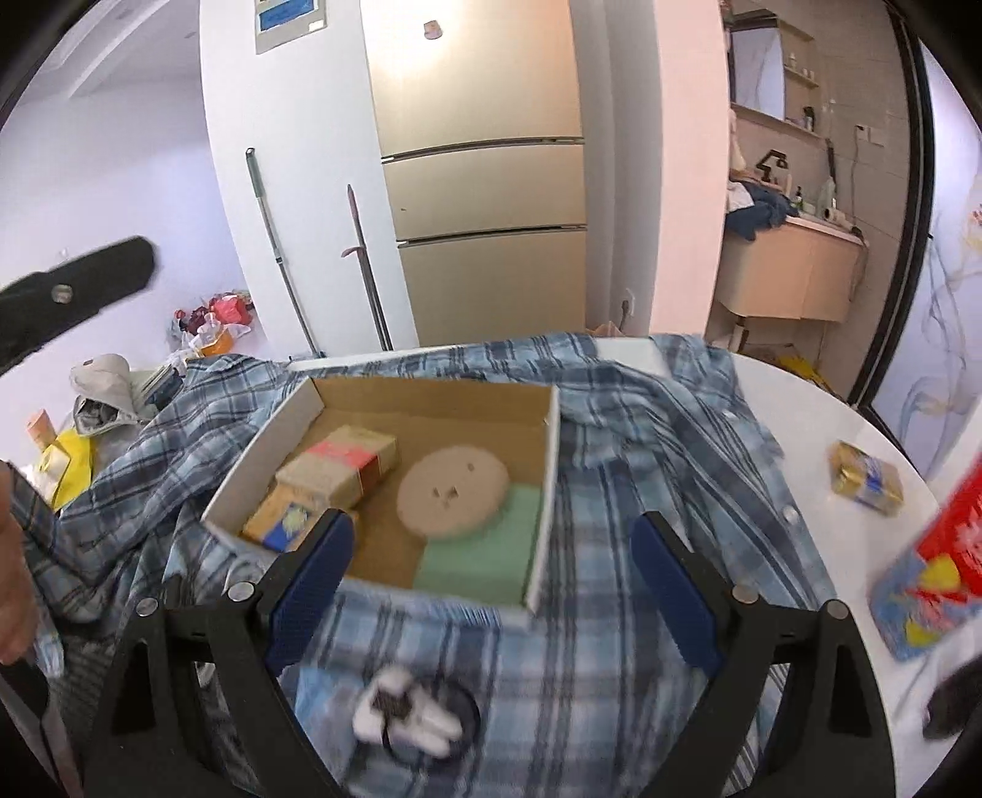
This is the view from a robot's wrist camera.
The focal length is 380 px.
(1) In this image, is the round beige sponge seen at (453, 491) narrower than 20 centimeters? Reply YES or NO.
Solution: YES
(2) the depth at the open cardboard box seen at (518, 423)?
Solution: 32.7 centimeters
